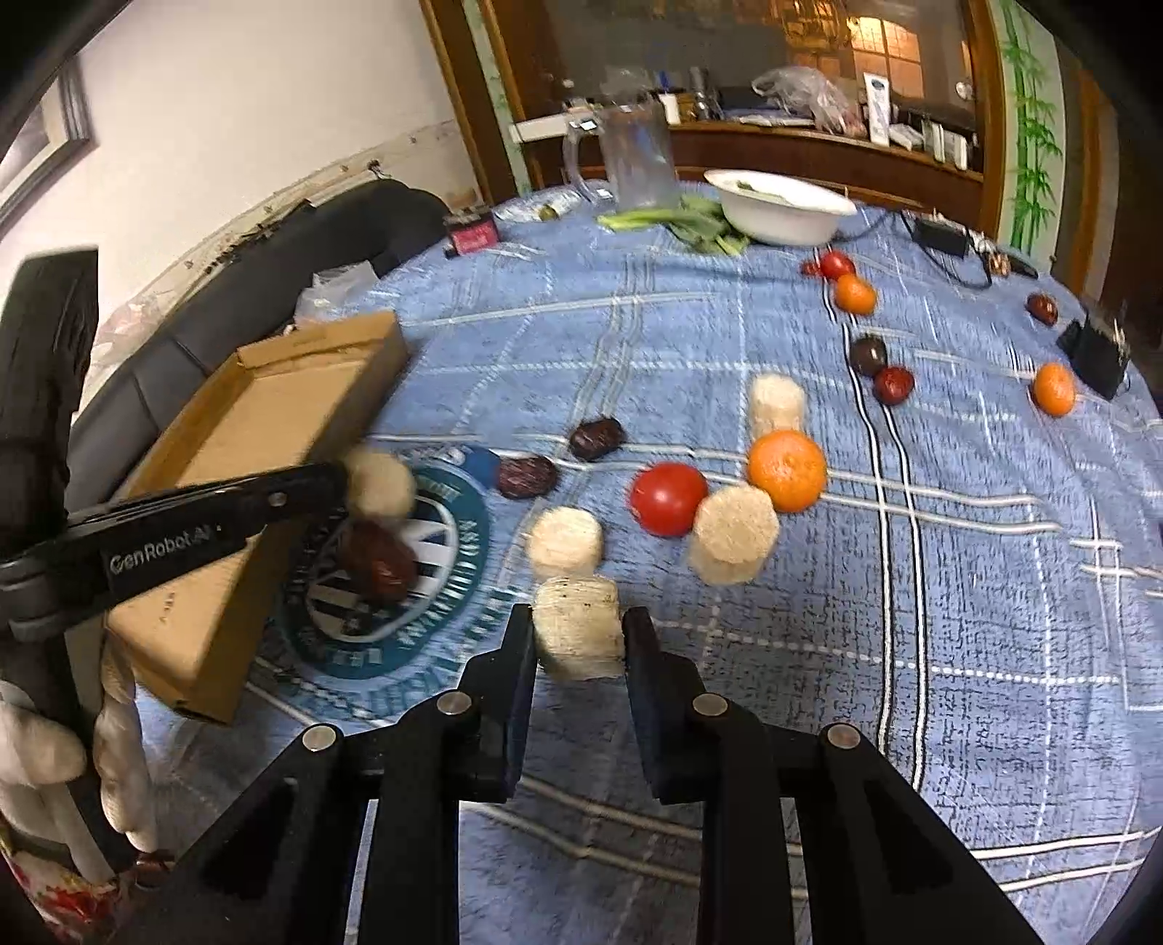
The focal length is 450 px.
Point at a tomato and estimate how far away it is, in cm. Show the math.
Pixel: (664, 500)
Edge pixels: (649, 532), (681, 464)
Apparent size = sqrt((681 - 649)^2 + (532 - 464)^2) = 75 px
Real size ≈ 2.9 cm
Distance = focal length * real size / apparent size = 450 * 2.9 / 75 = 17.4 cm
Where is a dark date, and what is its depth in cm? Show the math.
Pixel: (527, 477)
Edge pixels: (498, 480), (558, 474)
Apparent size = sqrt((558 - 498)^2 + (480 - 474)^2) = 60 px
Real size ≈ 2.7 cm
Distance = focal length * real size / apparent size = 450 * 2.7 / 60 = 20.2 cm
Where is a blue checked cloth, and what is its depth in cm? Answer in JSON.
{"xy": [882, 608], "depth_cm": 13.7}
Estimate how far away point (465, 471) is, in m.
0.225
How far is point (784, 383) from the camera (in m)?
0.179
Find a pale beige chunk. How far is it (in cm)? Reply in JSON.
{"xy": [736, 526], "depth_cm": 14.9}
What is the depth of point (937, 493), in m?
0.157
